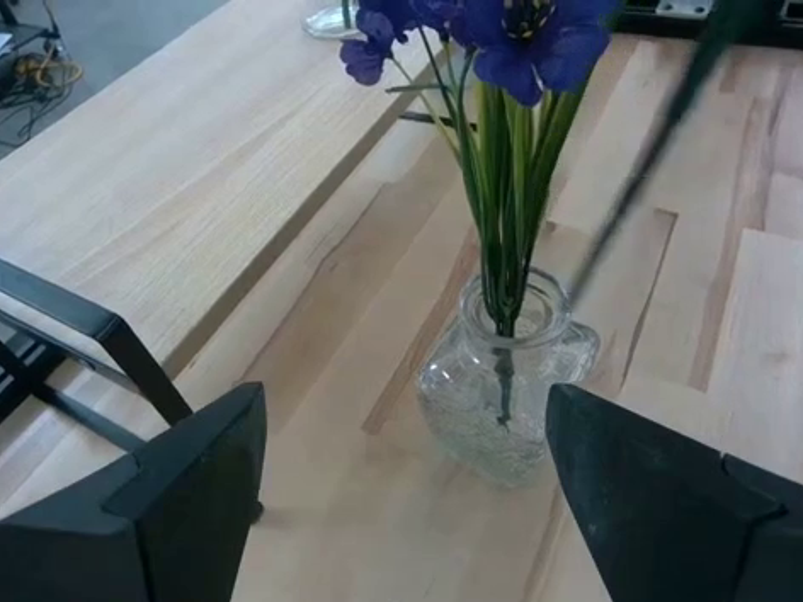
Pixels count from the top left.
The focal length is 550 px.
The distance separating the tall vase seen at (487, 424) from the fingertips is 14.4 centimeters.
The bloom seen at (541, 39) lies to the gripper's right.
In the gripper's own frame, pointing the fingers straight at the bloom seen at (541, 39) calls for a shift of 3.4 centimeters right and 7.2 centimeters up.
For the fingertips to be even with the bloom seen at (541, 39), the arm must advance 5.0 centimeters.
